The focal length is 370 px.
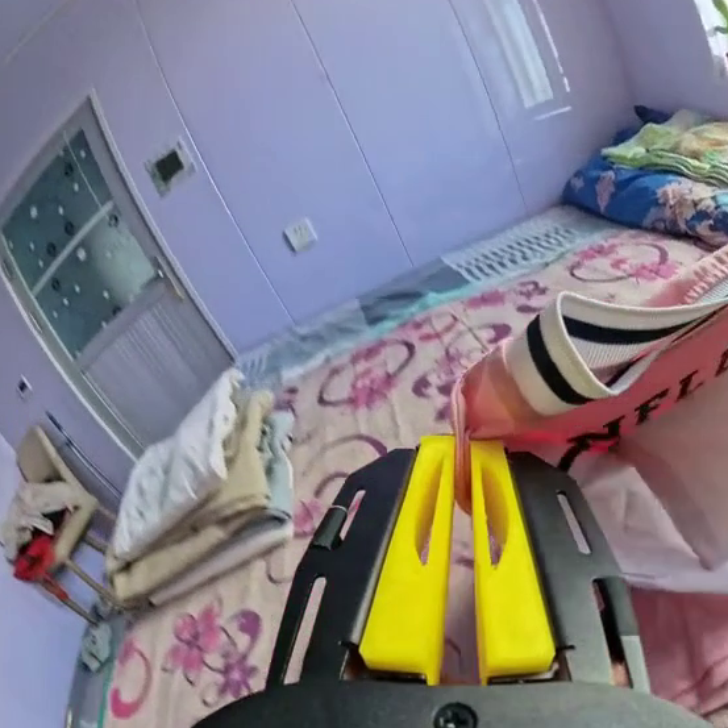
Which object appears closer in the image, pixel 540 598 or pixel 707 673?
pixel 540 598

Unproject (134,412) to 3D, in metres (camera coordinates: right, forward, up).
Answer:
(-1.267, 1.871, -0.200)

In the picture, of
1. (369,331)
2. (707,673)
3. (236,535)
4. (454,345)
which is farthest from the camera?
(369,331)

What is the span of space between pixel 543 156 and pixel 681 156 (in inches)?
29.17

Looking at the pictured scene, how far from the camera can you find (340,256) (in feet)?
5.625

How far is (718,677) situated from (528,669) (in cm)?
32.6

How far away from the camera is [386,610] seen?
0.063 m

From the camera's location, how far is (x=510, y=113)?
145.3cm

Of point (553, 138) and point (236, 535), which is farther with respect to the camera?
point (553, 138)

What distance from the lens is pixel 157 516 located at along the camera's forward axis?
578 millimetres

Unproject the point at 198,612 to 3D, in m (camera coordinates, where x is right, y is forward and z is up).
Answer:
(-0.325, 0.541, -0.409)

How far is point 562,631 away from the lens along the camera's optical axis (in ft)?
0.161

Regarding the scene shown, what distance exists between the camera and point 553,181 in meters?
1.551

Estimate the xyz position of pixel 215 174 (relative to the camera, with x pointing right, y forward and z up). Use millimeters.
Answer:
(-697, 1550, 851)

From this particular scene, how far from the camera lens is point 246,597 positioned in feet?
1.709

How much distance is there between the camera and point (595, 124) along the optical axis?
4.661ft

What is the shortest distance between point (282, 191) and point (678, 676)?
73.98 inches

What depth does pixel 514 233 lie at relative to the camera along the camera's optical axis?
4.794ft

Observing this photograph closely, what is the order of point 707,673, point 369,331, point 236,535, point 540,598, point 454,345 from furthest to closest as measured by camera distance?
point 369,331 > point 454,345 > point 236,535 > point 707,673 > point 540,598

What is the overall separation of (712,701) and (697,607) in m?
0.093

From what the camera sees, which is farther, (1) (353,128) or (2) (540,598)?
(1) (353,128)

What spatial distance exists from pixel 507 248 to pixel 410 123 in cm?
72.8

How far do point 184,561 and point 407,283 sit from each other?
47.40 inches
